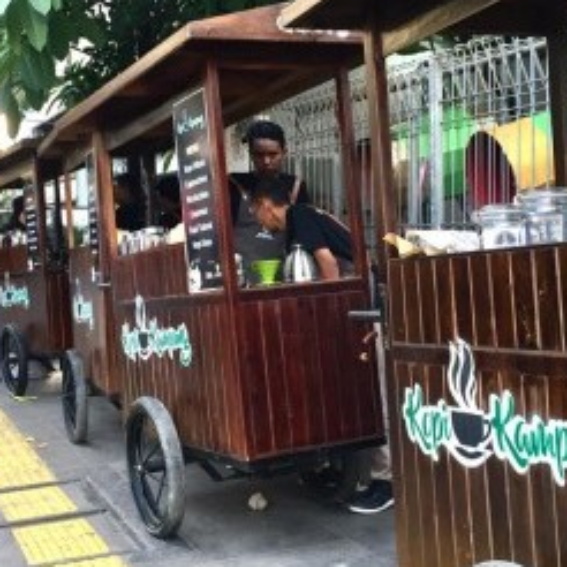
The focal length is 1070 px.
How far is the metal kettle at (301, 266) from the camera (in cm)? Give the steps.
Edge pixels: (298, 244), (298, 283)
True size: about 17.6 cm
Apparent size = 283 - 244 = 39 px
Depth = focal length * true size / apparent size = 1070 * 17.6 / 39 = 482.9 cm
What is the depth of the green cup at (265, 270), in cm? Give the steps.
Edge pixels: (252, 268), (283, 268)
True size: about 13.8 cm
Apparent size = 283 - 252 = 31 px
Depth = focal length * true size / apparent size = 1070 * 13.8 / 31 = 476.3 cm
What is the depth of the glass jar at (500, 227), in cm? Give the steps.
Edge pixels: (474, 221), (525, 221)
True size: about 13.9 cm
Apparent size = 525 - 474 = 51 px
Depth = focal length * true size / apparent size = 1070 * 13.9 / 51 = 291.6 cm
